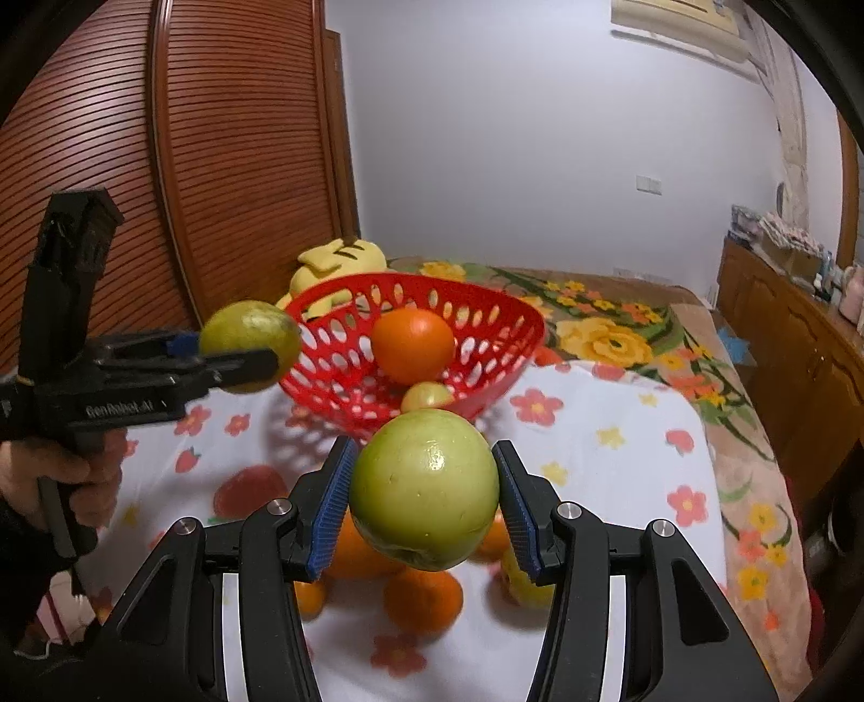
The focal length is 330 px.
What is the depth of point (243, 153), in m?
0.756
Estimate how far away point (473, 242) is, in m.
2.104
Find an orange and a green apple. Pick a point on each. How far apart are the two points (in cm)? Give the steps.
Orange: at (413, 346), depth ≈ 31.3 cm
Green apple: at (423, 488), depth ≈ 8.5 cm
Difference in the image plane ≈ 4.7 cm
Depth difference = 31.3 − 8.5 = 22.8 cm
Straight-line distance = √(difference in the image plane² + depth difference²) = √(4.7² + 22.8²) = 23.3 cm
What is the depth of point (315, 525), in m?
0.072
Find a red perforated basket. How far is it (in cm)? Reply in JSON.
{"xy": [508, 324], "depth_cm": 32.6}
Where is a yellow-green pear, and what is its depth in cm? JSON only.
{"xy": [247, 328], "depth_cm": 17.6}
